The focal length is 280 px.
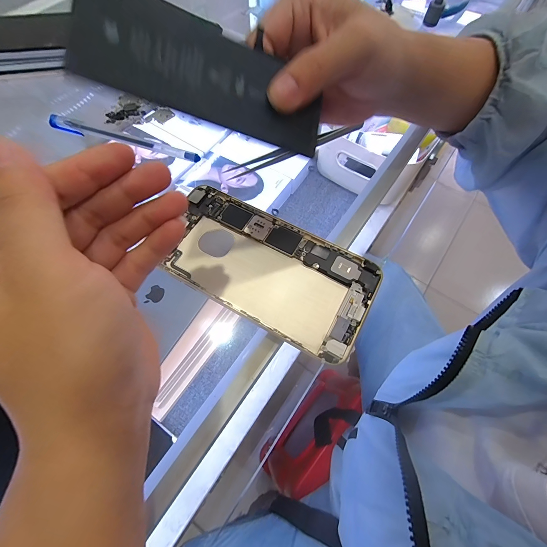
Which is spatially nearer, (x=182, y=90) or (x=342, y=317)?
(x=182, y=90)

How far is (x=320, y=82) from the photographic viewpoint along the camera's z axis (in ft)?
0.471

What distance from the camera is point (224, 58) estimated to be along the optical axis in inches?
5.35

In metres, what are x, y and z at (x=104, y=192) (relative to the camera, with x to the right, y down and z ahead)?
(-0.076, -0.036, 0.123)

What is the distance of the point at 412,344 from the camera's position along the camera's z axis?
19.73 inches

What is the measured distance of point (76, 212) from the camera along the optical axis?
0.120 m

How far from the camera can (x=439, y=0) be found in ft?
1.025

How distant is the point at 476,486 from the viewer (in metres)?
0.167

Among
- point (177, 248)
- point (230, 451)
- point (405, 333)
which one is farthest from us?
point (405, 333)

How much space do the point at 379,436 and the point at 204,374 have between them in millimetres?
277

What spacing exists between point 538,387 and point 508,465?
4.8cm

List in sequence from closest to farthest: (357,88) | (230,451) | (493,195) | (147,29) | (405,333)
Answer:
(147,29)
(357,88)
(493,195)
(230,451)
(405,333)

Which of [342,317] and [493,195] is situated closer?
[342,317]

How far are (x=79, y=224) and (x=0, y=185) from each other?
3.3 centimetres

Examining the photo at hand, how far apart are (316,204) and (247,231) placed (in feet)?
1.277

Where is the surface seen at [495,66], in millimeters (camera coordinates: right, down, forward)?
(158, -148, 197)

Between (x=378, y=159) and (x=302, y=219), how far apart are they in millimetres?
168

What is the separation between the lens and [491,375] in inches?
6.85

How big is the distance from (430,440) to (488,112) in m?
0.241

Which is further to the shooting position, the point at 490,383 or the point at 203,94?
the point at 490,383

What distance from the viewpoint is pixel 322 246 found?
0.656 feet

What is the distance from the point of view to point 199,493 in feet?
1.195

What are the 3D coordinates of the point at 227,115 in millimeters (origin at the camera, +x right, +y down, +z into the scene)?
(-23, -78, 136)
